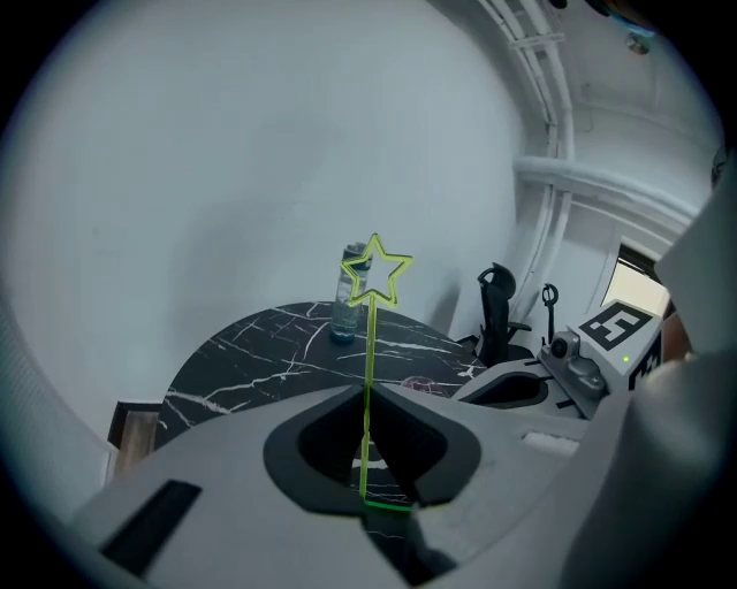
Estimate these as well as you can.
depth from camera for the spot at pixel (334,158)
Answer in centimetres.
roughly 52.9 cm

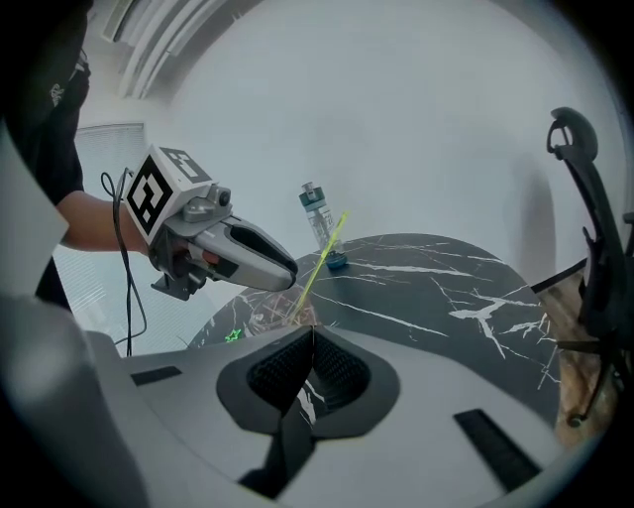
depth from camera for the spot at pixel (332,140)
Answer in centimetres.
roughly 59.6 cm

